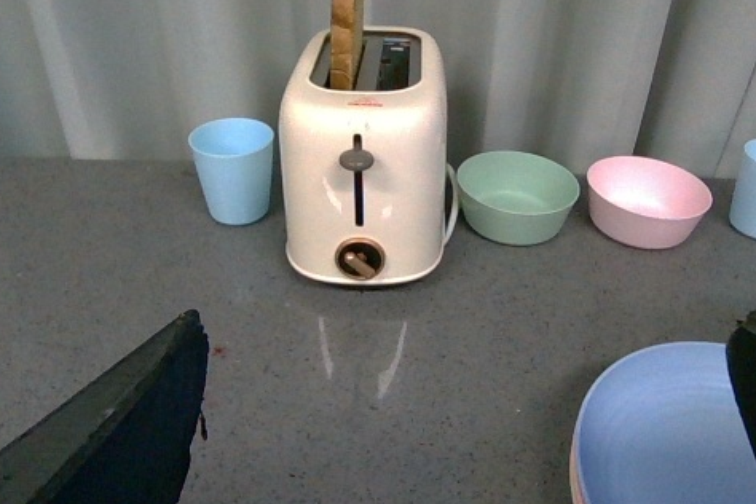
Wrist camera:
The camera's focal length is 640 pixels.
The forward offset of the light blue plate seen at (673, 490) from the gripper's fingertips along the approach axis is 17 centimetres.
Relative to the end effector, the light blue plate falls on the right.
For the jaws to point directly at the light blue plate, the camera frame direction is down.
